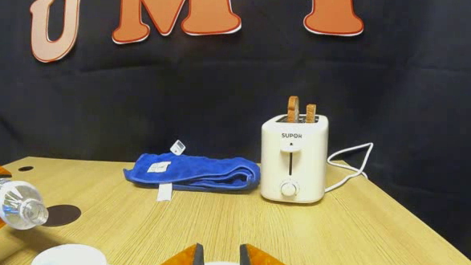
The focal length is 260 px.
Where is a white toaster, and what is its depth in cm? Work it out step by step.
Position in the image: (292, 181)
Opposite edges: (260, 157), (326, 159)
Apparent span = √((326 − 260)² + (159 − 157)²) = 66 px
True span ≈ 11.7 cm
Depth = focal length × true span ÷ apparent span = 260 × 11.7 ÷ 66 = 46.1 cm
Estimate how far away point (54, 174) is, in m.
0.634
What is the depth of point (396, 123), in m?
0.529
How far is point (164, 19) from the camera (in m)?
0.598
